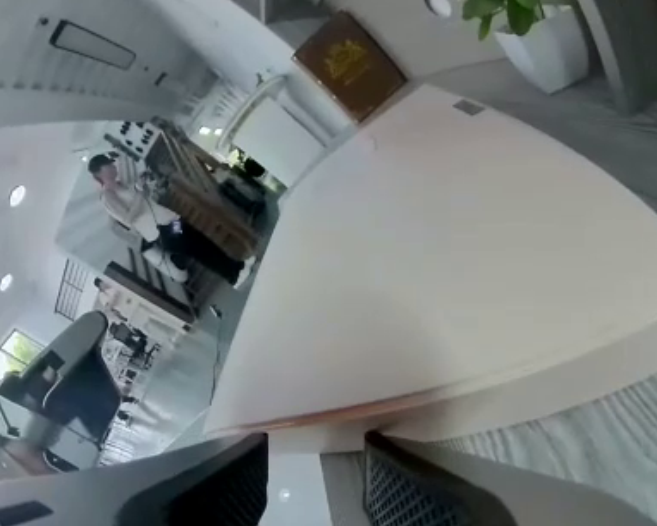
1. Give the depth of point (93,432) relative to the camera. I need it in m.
0.164 m
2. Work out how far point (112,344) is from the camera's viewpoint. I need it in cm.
389.4 cm
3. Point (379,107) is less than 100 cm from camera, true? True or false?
true
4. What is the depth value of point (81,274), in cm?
504.6 cm
